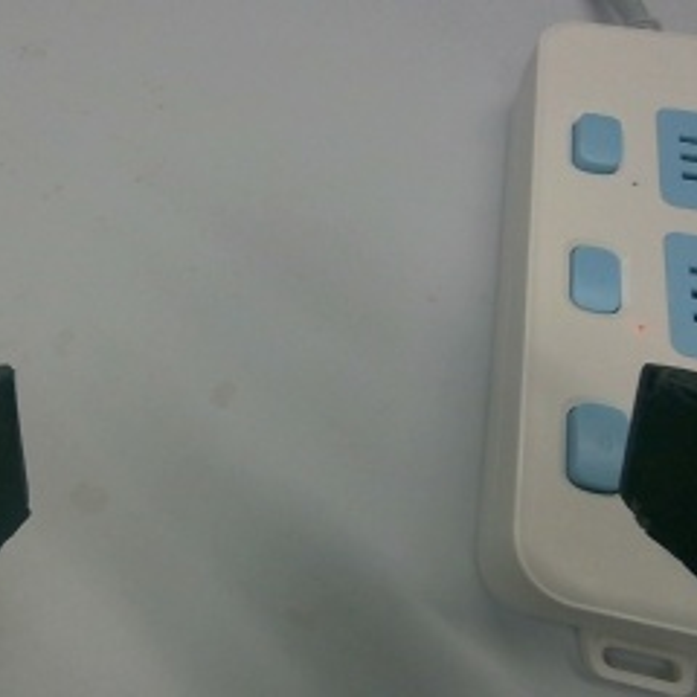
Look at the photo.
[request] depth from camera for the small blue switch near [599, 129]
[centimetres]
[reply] about 16.4 centimetres
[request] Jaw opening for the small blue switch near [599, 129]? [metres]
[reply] about 0.013 metres
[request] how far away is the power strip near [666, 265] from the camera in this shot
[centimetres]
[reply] about 14.8 centimetres
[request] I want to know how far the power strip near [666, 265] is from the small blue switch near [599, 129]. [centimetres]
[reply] about 4.2 centimetres
